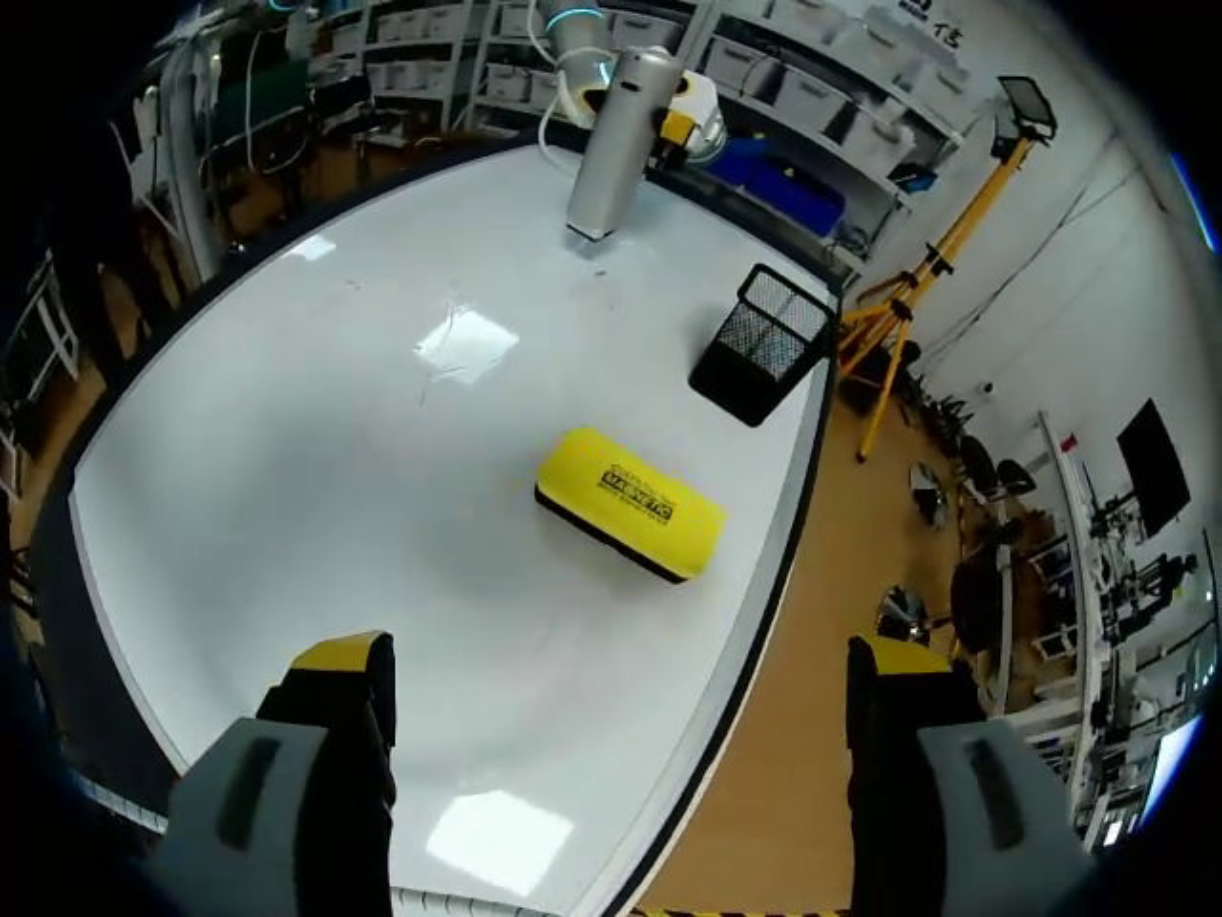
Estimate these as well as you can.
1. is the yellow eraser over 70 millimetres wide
nope
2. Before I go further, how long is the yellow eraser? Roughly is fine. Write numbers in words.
one hundred eight millimetres
